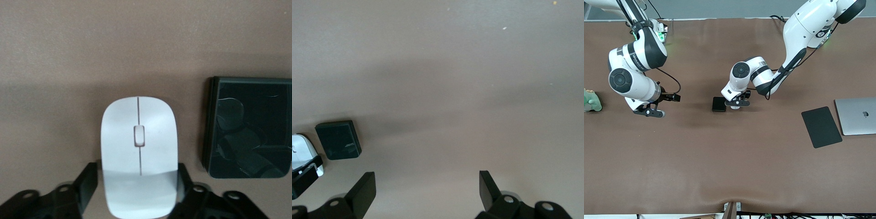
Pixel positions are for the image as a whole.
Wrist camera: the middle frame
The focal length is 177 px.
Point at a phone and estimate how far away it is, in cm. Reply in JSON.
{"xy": [337, 139], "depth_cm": 36.0}
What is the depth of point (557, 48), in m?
0.305
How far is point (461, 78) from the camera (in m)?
0.327
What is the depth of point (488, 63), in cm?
31.6
